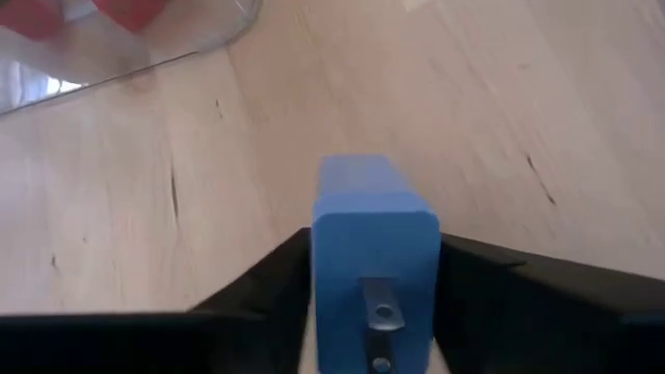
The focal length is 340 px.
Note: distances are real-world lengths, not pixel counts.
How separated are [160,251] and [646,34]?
241 mm

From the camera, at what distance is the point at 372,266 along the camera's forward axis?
7.5 centimetres

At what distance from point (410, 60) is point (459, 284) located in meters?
0.12

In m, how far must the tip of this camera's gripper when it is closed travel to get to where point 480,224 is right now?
0.06

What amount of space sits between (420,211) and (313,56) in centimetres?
12.8

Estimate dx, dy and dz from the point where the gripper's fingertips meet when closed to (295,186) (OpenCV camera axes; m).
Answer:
(-0.028, -0.019, 0.055)

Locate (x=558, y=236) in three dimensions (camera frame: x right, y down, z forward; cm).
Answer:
(8.8, 1.9, 13.0)

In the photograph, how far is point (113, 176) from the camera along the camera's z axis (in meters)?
0.20

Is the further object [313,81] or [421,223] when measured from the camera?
[313,81]

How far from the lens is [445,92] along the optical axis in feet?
0.50

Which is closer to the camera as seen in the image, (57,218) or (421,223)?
(421,223)

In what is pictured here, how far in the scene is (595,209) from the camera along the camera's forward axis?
128 millimetres

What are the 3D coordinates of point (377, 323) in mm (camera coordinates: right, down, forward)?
(9, 27, 66)

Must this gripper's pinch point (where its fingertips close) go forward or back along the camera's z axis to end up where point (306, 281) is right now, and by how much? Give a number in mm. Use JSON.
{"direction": "back", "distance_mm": 25}

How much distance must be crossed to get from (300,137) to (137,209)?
0.336 ft

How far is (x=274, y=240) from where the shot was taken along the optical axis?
162 mm

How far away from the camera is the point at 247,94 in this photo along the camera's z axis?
0.595 ft

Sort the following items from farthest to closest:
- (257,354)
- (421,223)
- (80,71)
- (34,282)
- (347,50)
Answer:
(80,71)
(34,282)
(347,50)
(421,223)
(257,354)

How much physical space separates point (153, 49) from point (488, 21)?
18.9 cm

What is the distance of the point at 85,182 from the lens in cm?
20.3

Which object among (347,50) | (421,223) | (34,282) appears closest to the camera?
(421,223)

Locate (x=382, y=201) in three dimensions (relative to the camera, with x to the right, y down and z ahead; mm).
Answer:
(12, 3, 78)

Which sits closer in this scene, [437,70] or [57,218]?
[437,70]

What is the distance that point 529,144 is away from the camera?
13.9cm

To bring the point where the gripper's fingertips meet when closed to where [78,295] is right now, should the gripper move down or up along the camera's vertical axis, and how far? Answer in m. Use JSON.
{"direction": "down", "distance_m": 0.043}

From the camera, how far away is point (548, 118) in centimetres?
13.8

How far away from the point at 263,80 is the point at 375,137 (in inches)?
2.75
